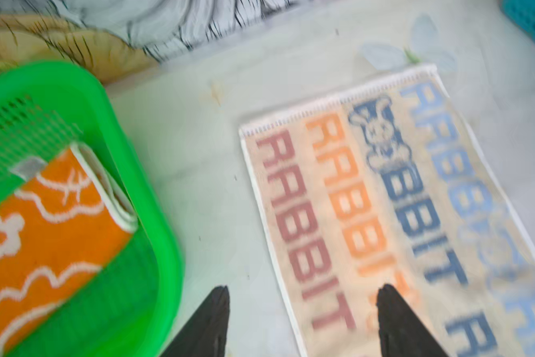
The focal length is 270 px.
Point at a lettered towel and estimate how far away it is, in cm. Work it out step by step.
Position in the image: (384, 204)
Edge pixels: (286, 304), (522, 228)
Apparent size = √((522 - 286)² + (304 - 228)²) = 248 px
True size ≈ 26.2 cm
Depth = focal length × true size / apparent size = 270 × 26.2 / 248 = 28.5 cm
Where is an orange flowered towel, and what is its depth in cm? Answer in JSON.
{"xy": [8, 272], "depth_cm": 27.2}
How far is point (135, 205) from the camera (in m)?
0.210
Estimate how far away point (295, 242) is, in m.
0.292
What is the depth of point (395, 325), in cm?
7.7
